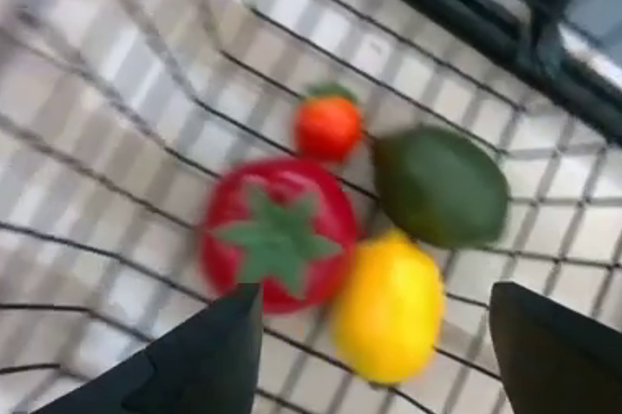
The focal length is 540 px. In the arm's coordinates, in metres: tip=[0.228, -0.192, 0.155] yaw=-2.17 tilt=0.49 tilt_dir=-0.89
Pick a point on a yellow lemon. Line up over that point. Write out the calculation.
Yellow lemon: pixel (387, 310)
Where the gripper would land: (323, 297)
Error right in the image: about 0.028 m
Error up in the image: about -0.005 m
Image right, in the arm's axes = (cos(yaw), sin(yaw)) = (cos(-2.17), sin(-2.17)) = (-0.564, -0.826)
Image up, in the arm's axes = (-sin(yaw), cos(yaw)) = (0.826, -0.564)
Move = error right * image right + error up * image up = 0.028 * (-0.564, -0.826) + (-0.005) * (0.826, -0.564) = (-0.020, -0.020) m
Goal = tip + move = (0.228, -0.192) + (-0.020, -0.020) = (0.208, -0.212) m
Distance to move = sqrt((-0.020)^2 + (-0.020)^2) = 0.028 m
Already lined up (within 0.02 m)? 0.028 >= 0.02, so no
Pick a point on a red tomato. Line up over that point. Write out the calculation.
Red tomato: pixel (279, 234)
Where the gripper would land: (323, 297)
Error right in the image: about -0.019 m
Error up in the image: about 0.024 m
Image right, in the arm's axes = (cos(yaw), sin(yaw)) = (cos(-2.17), sin(-2.17)) = (-0.564, -0.826)
Image up, in the arm's axes = (-sin(yaw), cos(yaw)) = (0.826, -0.564)
Move = error right * image right + error up * image up = -0.019 * (-0.564, -0.826) + 0.024 * (0.826, -0.564) = (0.031, 0.002) m
Goal = tip + move = (0.228, -0.192) + (0.031, 0.002) = (0.259, -0.190) m
Distance to move = sqrt(0.031^2 + 0.002^2) = 0.031 m
Already lined up (within 0.02 m)? 0.031 >= 0.02, so no
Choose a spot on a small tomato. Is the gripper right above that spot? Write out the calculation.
Small tomato: pixel (328, 123)
Where the gripper would land: (323, 297)
Error right in the image: about 0.004 m
Error up in the image: about 0.079 m
Image right, in the arm's axes = (cos(yaw), sin(yaw)) = (cos(-2.17), sin(-2.17)) = (-0.564, -0.826)
Image up, in the arm's axes = (-sin(yaw), cos(yaw)) = (0.826, -0.564)
Move = error right * image right + error up * image up = 0.004 * (-0.564, -0.826) + 0.079 * (0.826, -0.564) = (0.063, -0.048) m
Goal = tip + move = (0.228, -0.192) + (0.063, -0.048) = (0.291, -0.240) m
Distance to move = sqrt(0.063^2 + (-0.048)^2) = 0.079 m
Lined up (within 0.02 m)? 0.079 >= 0.02, so no
